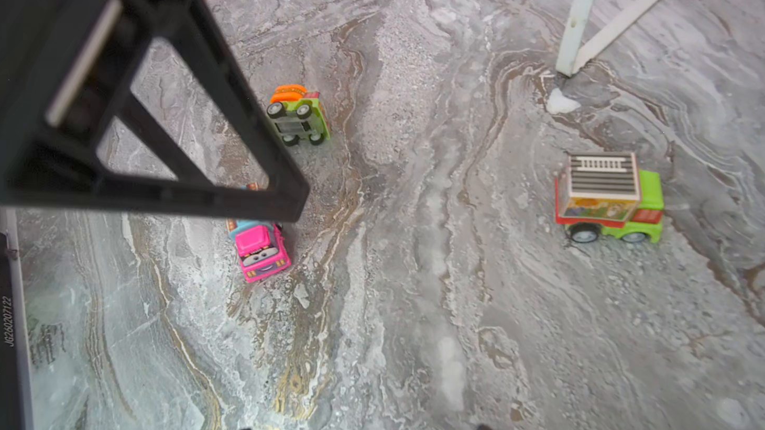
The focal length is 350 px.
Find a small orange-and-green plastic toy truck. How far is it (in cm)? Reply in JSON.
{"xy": [608, 195], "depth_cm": 16.3}
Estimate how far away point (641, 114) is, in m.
0.217
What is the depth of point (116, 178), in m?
0.082
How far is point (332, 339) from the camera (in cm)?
20.4
